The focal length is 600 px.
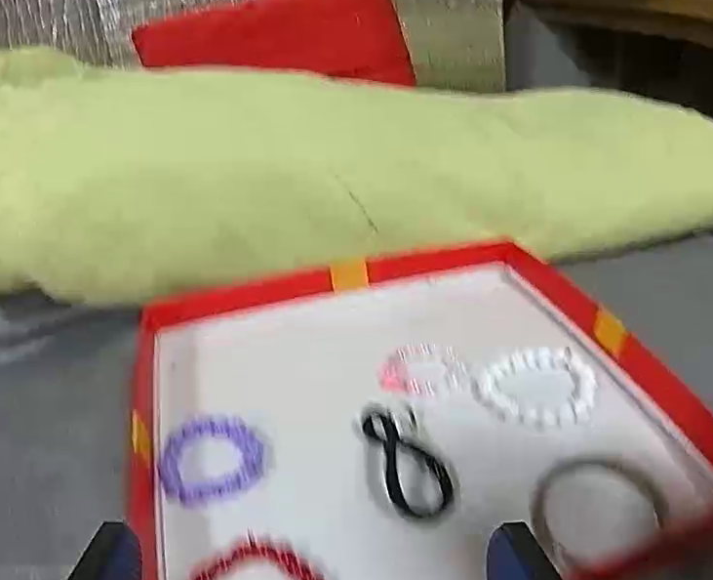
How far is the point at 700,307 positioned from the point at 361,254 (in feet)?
0.85

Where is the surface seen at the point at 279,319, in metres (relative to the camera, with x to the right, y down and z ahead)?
(-0.051, 0.020, 0.399)

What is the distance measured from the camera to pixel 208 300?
390mm

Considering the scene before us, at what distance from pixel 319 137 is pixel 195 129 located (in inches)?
3.39

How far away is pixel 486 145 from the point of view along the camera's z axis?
1.458ft

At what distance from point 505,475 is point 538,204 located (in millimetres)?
246

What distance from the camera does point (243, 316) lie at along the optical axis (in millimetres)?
399

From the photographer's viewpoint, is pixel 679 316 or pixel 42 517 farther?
pixel 679 316

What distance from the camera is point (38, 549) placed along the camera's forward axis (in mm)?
242

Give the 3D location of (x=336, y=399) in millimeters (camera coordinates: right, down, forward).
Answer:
(-10, 60, 323)

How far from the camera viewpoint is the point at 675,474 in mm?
252

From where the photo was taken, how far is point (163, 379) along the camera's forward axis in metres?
0.35

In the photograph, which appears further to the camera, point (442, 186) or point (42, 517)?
point (442, 186)

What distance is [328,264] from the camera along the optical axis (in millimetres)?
429

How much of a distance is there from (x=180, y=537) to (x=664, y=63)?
3.901 feet

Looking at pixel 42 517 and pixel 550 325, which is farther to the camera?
pixel 550 325

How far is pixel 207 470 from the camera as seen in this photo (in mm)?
281

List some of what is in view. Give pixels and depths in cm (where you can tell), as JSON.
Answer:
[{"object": "red tray", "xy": [301, 371], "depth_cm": 34.8}, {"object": "dark ring band", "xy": [599, 503]}, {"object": "pink bracelet", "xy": [423, 371]}, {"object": "black hair tie", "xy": [409, 474]}, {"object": "white bead bracelet", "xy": [535, 386]}, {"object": "purple bead bracelet", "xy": [209, 459]}]
